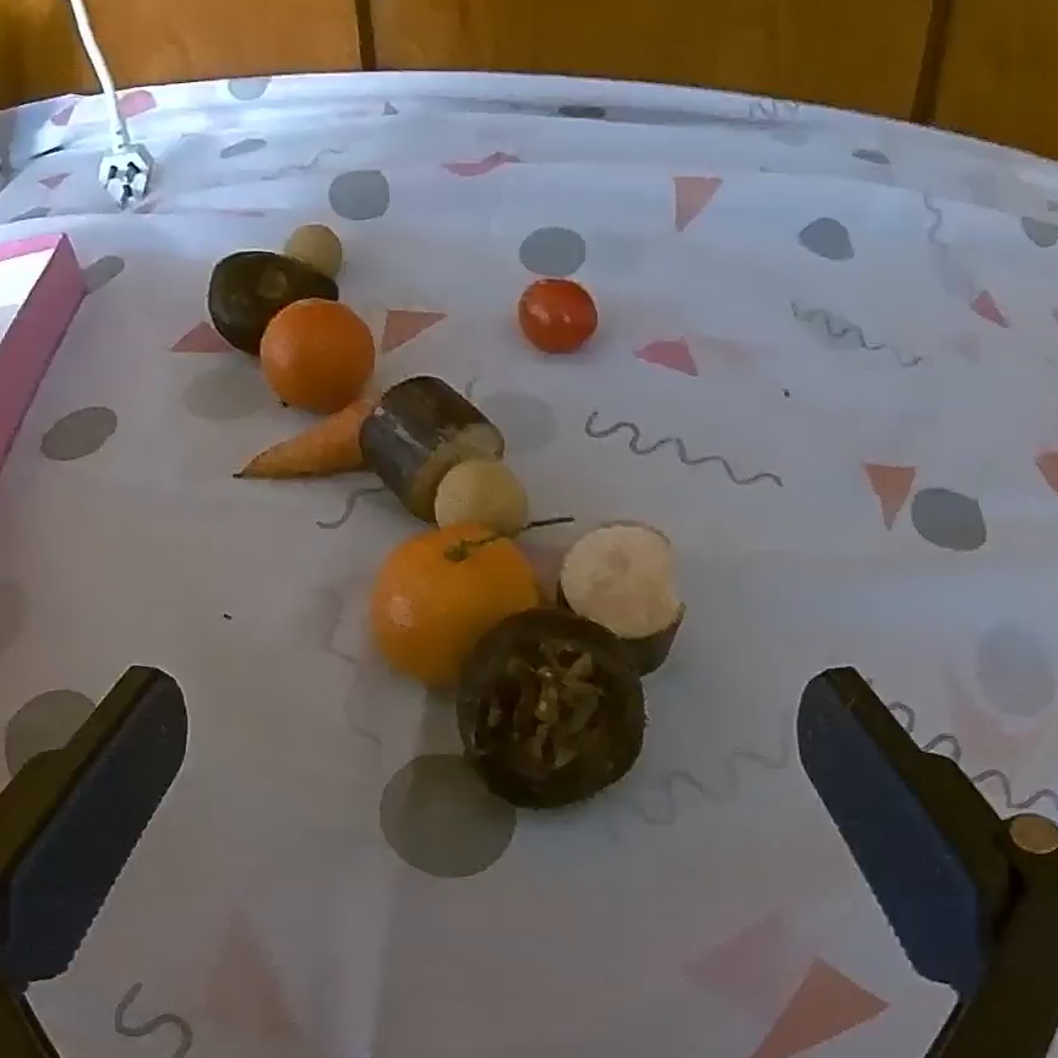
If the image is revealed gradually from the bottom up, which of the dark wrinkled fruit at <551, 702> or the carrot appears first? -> the dark wrinkled fruit
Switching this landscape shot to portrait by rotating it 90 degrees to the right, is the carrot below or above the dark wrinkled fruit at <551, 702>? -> above
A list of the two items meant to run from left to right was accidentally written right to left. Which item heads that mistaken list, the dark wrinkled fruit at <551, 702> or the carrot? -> the dark wrinkled fruit
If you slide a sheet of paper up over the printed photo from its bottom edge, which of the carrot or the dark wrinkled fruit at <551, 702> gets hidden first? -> the dark wrinkled fruit
